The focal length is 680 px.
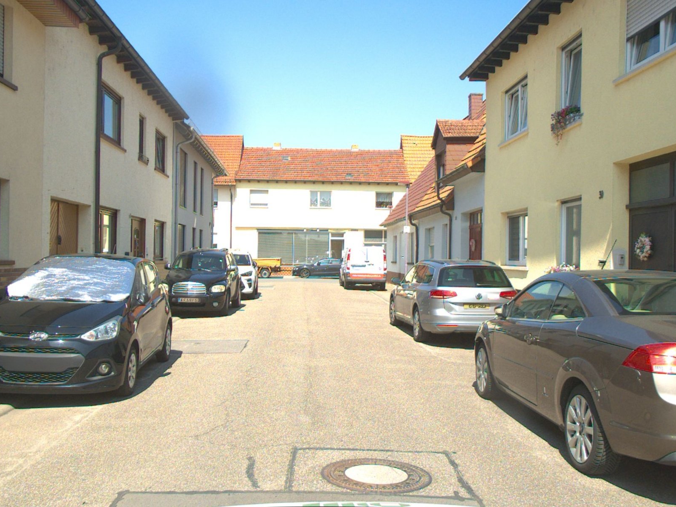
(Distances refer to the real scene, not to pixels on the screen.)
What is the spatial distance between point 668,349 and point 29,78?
11.1 m

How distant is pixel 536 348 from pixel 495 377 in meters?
1.28

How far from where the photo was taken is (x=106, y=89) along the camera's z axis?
16748 mm

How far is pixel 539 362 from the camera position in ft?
19.8

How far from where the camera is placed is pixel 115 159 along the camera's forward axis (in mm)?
17239

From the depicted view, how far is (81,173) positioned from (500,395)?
420 inches

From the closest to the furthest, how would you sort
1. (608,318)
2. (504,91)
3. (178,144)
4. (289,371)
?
(608,318), (289,371), (504,91), (178,144)

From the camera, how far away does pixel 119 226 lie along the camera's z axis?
17904 mm

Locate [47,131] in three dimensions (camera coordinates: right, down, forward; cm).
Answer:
(-548, -219, 1271)

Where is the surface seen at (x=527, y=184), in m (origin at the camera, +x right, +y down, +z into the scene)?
(4.19, -1.45, 15.25)

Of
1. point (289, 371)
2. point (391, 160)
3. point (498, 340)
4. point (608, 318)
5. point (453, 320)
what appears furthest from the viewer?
point (391, 160)

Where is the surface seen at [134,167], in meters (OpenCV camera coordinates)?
(-5.79, -2.33, 19.20)

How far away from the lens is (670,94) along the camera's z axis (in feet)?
30.8

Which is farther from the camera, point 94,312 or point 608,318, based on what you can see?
point 94,312

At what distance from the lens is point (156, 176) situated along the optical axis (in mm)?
22205

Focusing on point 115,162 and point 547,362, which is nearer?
point 547,362

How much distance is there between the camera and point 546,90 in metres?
14.1

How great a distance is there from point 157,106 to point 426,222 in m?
11.4

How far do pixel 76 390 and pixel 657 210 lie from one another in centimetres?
834

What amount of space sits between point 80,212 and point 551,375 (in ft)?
41.0

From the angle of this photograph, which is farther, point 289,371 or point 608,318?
point 289,371

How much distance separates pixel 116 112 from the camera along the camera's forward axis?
18045 mm

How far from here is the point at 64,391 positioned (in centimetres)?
675
